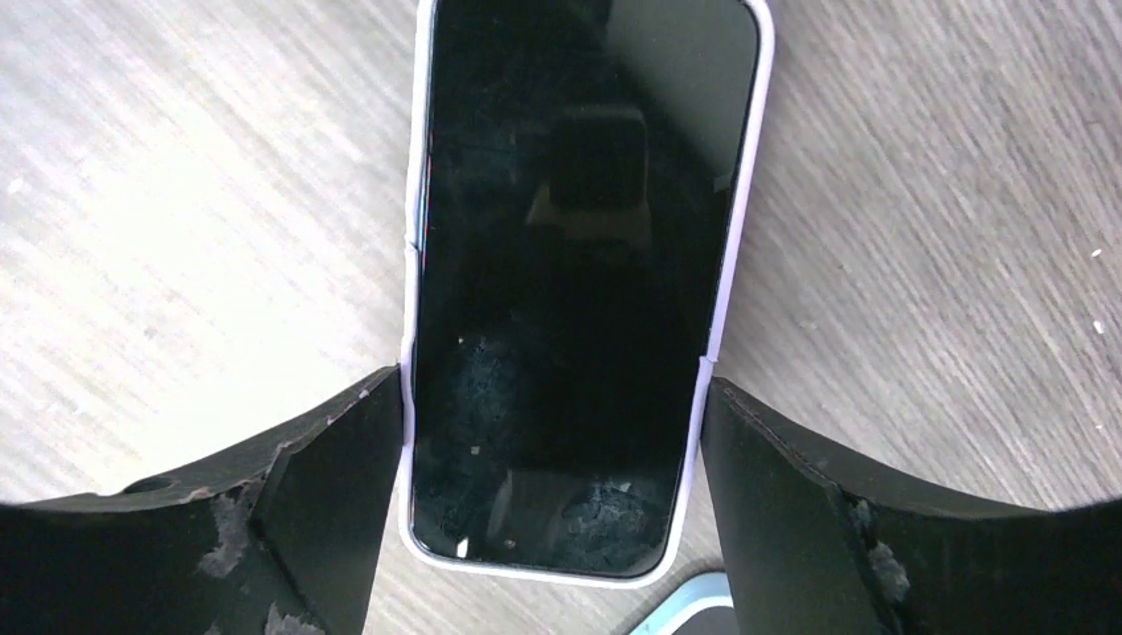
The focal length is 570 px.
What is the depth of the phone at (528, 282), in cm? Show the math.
Real span ~ 7.3 cm
Endpoints: (407, 274), (727, 296)
Span in pixels = sqrt((727 - 407)**2 + (296 - 274)**2) = 321 px
Distance from the camera = focal length * real span / span in pixels = 570 * 7.3 / 321 = 13.0 cm
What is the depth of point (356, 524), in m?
0.111
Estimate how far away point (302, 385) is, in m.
0.170
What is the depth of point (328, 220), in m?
0.150
